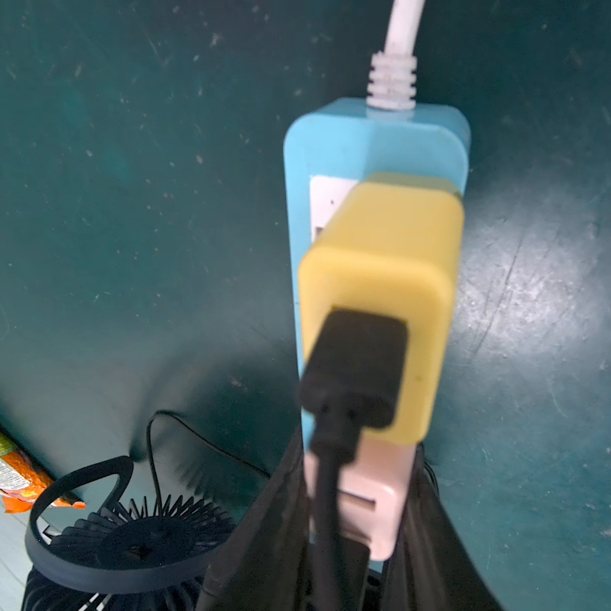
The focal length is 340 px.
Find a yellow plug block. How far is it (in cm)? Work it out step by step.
Pixel: (379, 264)
Endpoints: (299, 297), (452, 315)
Size in pixels = √((452 - 299)² + (315 - 297)²) = 154 px
True size ≈ 2.8 cm
Distance from the camera = focal length · true size / size in pixels = 340 · 2.8 / 154 = 6.2 cm
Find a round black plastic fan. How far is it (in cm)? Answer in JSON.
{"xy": [125, 537], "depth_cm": 24.1}
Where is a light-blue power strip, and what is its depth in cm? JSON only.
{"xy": [349, 141], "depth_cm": 8.7}
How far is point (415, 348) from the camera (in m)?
0.07
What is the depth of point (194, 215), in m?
0.15
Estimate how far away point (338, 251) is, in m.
0.06
